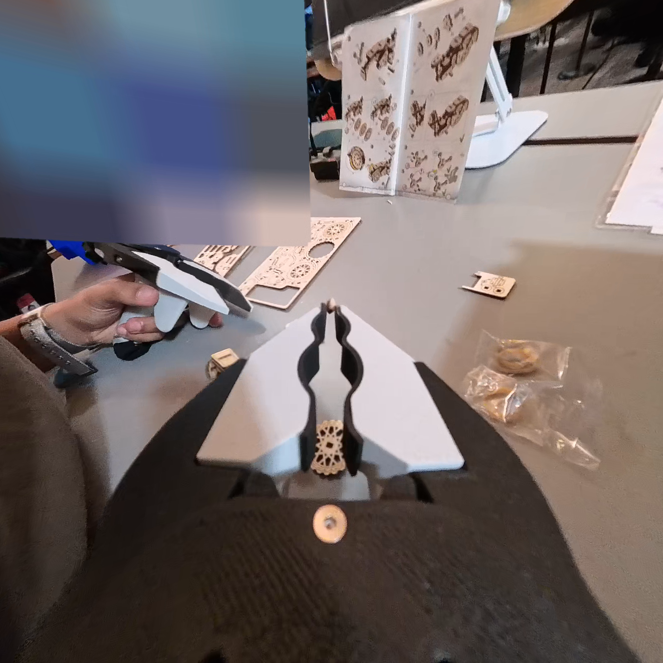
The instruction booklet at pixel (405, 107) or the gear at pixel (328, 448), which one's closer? the gear
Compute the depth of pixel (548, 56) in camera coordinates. 187.8 cm
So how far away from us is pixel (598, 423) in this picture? 14.2 cm
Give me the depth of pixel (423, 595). 4.2 cm
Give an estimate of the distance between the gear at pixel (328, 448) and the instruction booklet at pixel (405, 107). 36.6 cm
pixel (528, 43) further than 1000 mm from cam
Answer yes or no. yes
